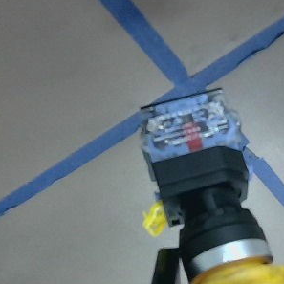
[request] What is the true 3D distance from the surface at <154, 71> to the button located at <204, 191> in m? Use a full sentence.
[reply] Measured point to point, the surface at <154, 71> and the button located at <204, 191> are 0.085m apart.
[request] Distance between the surface at <47, 46> and the surface at <245, 250> please
Answer in m. Use a full sentence.
[reply] Going straight from the surface at <47, 46> to the surface at <245, 250> covers 0.120m.
[request] Is the button located at <204, 191> at a shallower depth than the surface at <113, 14>? (Y/N)
[reply] Y
[request] How much farther than the surface at <204, 197> is the surface at <47, 46> from the camera in m? Use a full sentence.
[reply] Compared with the surface at <204, 197>, the surface at <47, 46> is farther from the lens by 0.057m.
[request] Tell me how far into the scene the surface at <154, 71> sits, measured from the camera. Answer in m. Use a full sentence.
[reply] The picture puts the surface at <154, 71> at a depth of 0.208m.
[request] Where along the depth axis is the surface at <185, 203>, counting from the camera in m? Use a full sentence.
[reply] From the lens, the surface at <185, 203> is about 0.142m away.
[request] For my depth test, please say which of the surface at <71, 194> and the surface at <245, 250> is the farther object. Use a full sentence.
[reply] Out of the surface at <71, 194> and the surface at <245, 250>, the one further from the camera is the surface at <71, 194>.
[request] What is the Euclidean distance between the surface at <113, 14> and the surface at <204, 197> in m? Use a full sentence.
[reply] The segment joining the surface at <113, 14> and the surface at <204, 197> has a length of 0.089m.
